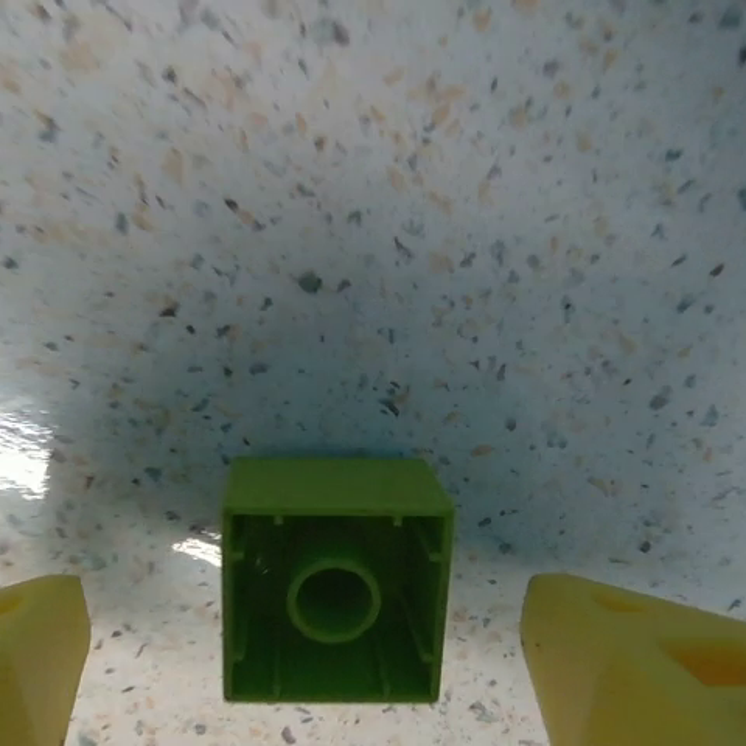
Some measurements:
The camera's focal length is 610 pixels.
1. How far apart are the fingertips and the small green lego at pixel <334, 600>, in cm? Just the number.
0.5
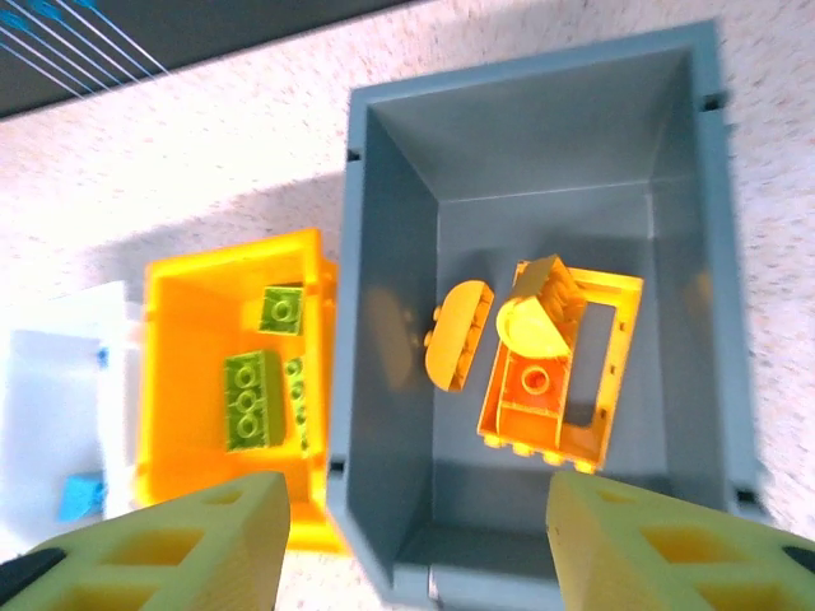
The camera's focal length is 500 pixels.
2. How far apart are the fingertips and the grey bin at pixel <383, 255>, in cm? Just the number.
15.9
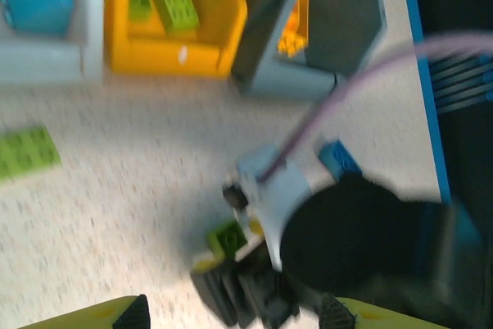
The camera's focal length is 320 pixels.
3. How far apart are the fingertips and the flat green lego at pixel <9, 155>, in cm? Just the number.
23.0
